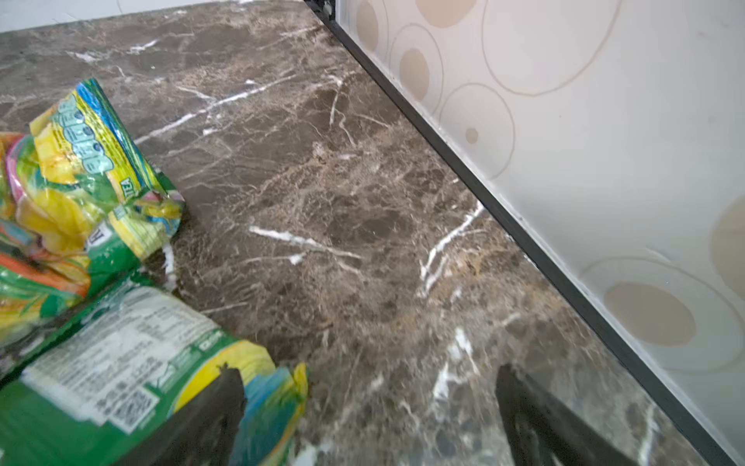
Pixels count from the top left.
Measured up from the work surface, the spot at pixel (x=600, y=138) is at 5.7cm.
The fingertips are 7.4cm off the work surface.
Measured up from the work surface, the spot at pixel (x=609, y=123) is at 6.8cm.
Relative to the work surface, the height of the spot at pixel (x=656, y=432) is 0.0cm.
